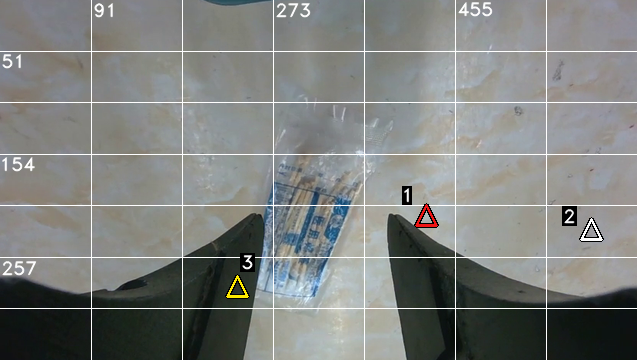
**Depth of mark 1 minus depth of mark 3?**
Approximately 99 mm.

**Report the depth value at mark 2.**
Approximately 209 mm.

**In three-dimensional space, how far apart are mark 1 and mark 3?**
Approximately 135 mm.

